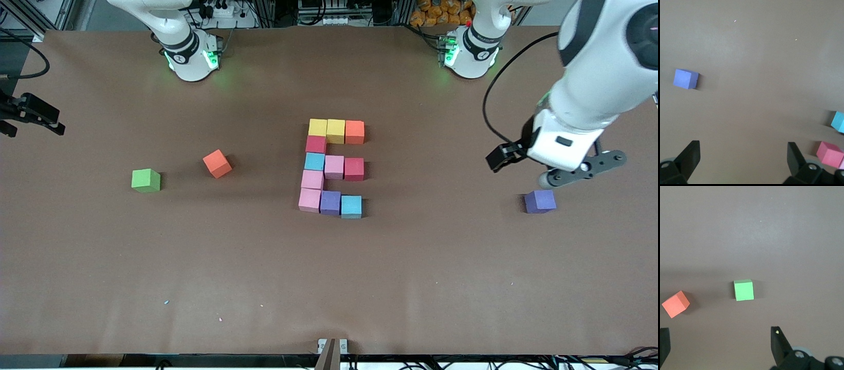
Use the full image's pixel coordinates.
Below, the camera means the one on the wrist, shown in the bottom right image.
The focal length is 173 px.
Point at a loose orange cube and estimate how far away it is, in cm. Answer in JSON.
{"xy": [676, 303], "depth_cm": 57.8}
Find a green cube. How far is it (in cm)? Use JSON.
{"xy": [744, 290], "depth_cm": 56.5}
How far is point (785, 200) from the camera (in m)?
0.59
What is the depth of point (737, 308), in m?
0.63
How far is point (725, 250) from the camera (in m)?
0.61
